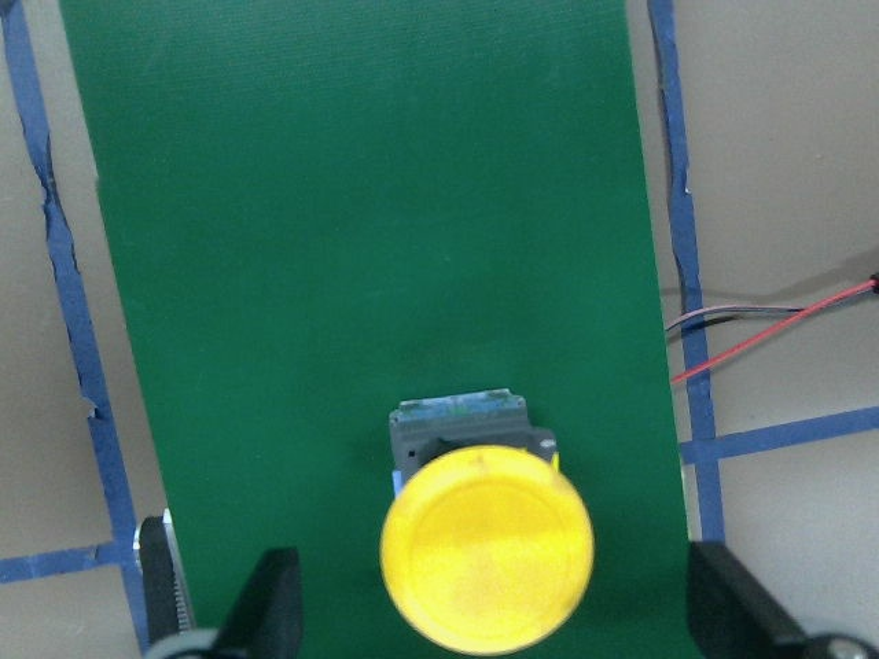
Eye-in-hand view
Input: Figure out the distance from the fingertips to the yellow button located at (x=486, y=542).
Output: 2.0 centimetres.
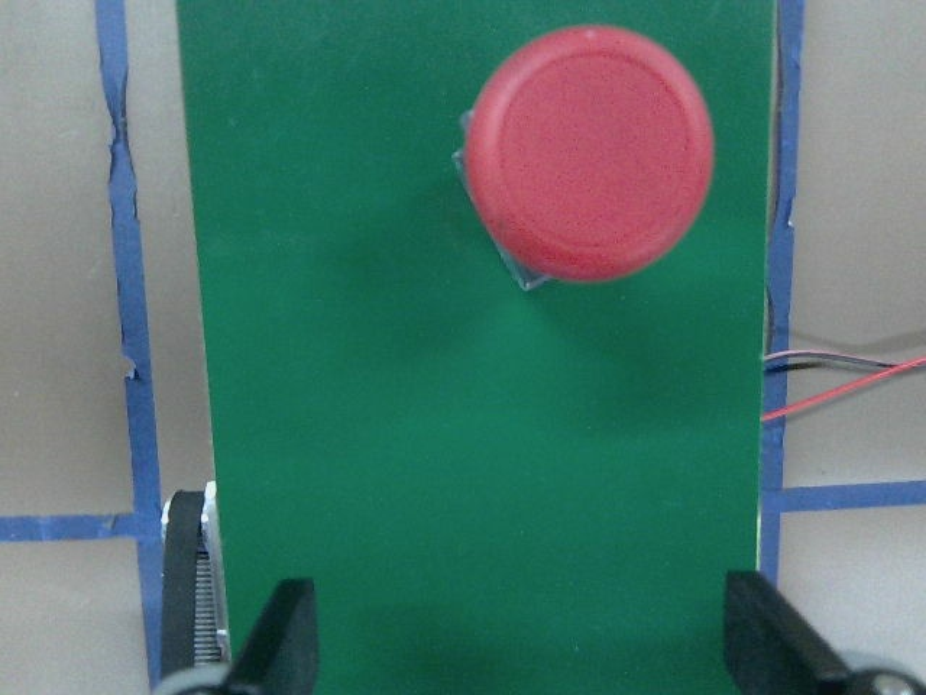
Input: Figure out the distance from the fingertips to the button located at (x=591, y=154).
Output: 10.1 centimetres.
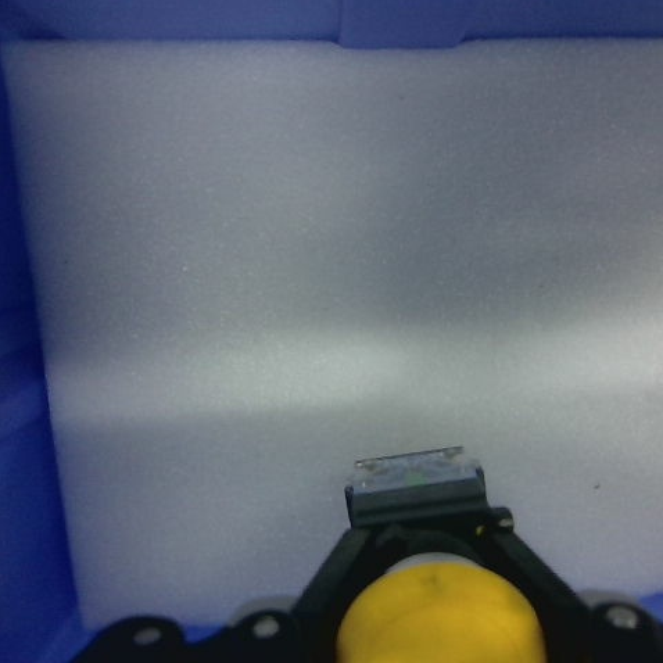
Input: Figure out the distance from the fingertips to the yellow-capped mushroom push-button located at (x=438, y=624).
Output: 4.7 centimetres.
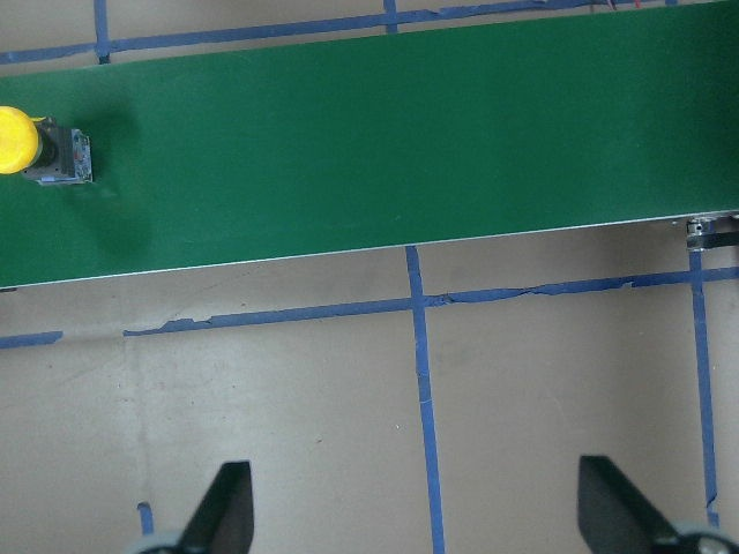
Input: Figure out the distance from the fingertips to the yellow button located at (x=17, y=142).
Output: 29.5 centimetres.
